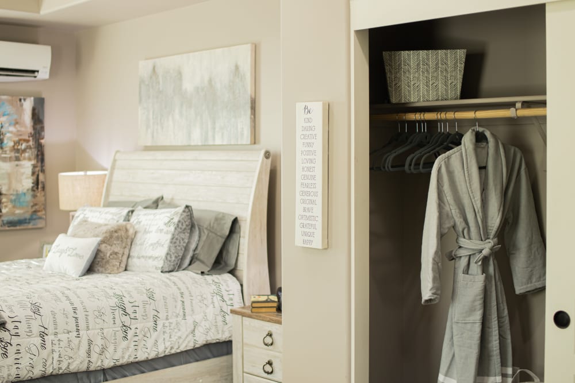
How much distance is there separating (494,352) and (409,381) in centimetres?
88

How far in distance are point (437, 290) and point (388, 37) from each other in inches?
50.8

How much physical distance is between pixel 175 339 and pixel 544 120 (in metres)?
2.12

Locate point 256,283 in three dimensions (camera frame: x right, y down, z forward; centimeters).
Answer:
(-19, 55, 371)

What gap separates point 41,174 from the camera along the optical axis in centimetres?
532

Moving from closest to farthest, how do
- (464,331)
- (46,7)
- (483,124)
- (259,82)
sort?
(464,331), (483,124), (259,82), (46,7)

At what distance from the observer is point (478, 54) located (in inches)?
111

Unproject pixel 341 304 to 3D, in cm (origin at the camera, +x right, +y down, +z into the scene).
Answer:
(21, 43, 235)

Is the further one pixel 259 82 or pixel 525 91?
pixel 259 82

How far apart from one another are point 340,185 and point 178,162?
207 centimetres

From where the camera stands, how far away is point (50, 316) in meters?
2.91

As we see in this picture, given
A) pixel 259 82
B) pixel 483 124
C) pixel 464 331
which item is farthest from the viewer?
pixel 259 82

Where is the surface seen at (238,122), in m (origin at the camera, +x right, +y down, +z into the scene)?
(-0.31, -0.45, 4.00)

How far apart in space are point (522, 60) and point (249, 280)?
1.92m

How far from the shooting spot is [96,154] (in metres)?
5.28

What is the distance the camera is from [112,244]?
3689 mm

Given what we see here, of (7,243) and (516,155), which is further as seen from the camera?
(7,243)

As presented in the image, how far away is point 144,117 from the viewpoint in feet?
15.3

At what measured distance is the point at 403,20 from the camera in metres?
2.16

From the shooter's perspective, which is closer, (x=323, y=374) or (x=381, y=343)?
(x=323, y=374)

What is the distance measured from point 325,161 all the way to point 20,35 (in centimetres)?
387

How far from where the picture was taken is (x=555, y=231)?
6.22ft

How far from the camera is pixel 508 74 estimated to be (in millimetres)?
2738
